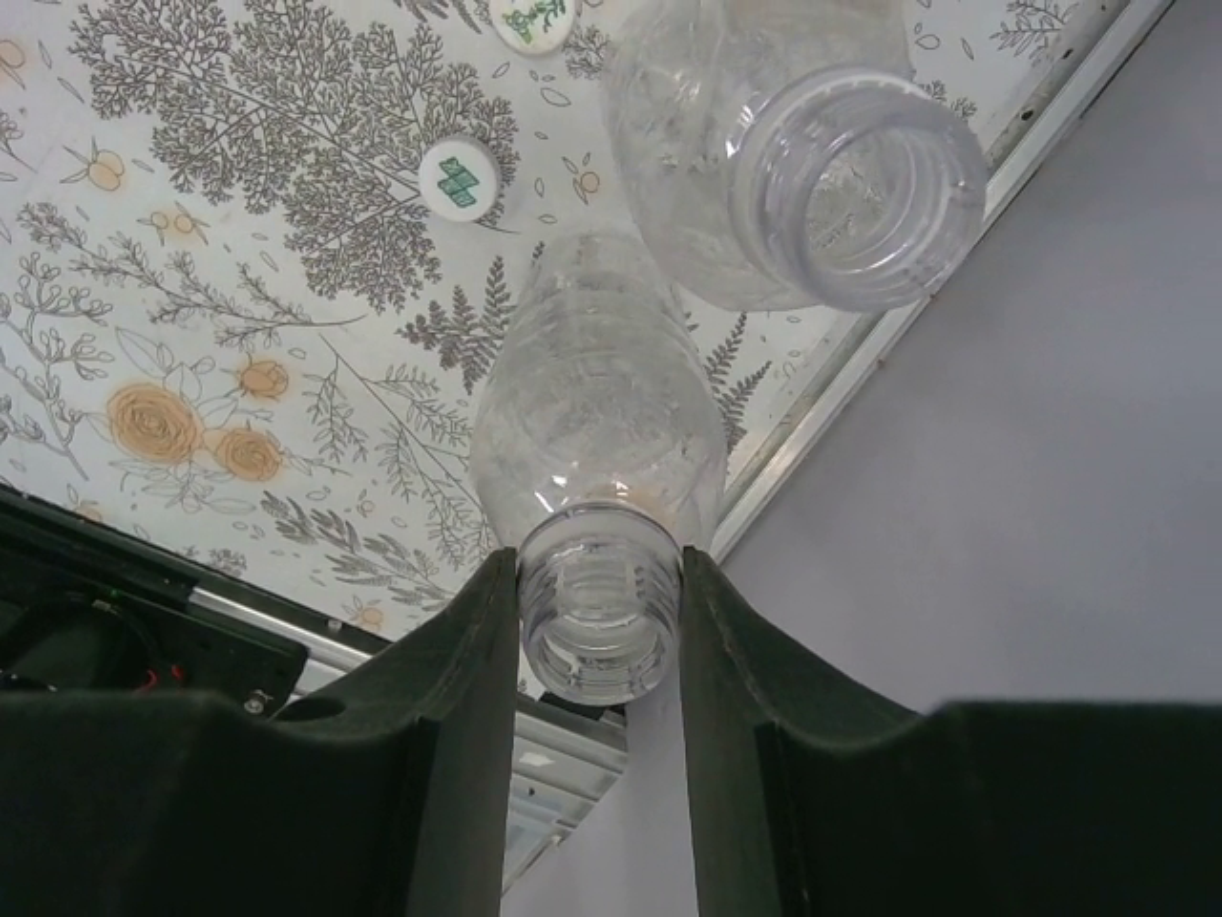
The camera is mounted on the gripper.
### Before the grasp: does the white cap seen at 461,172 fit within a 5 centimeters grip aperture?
Yes.

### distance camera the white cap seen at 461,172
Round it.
About 27 centimeters.

